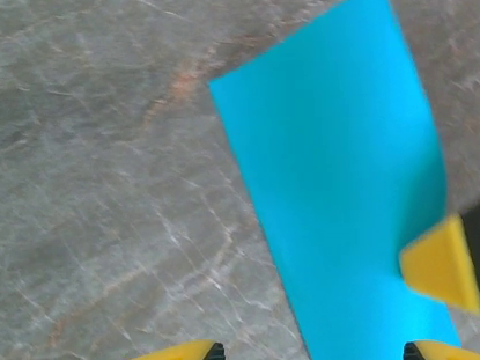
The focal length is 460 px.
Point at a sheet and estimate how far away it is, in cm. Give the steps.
Position in the image: (331, 213)
Endpoints: (272, 256), (446, 191)
Apparent size = √((446 − 272)² + (256 − 191)²) = 186 px
Physical size ≈ 8.6 cm
Depth = focal length × physical size ÷ apparent size = 460 × 8.6 ÷ 186 = 21.3 cm
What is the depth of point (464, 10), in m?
0.329
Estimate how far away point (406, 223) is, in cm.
19.5
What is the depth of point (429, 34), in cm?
30.6
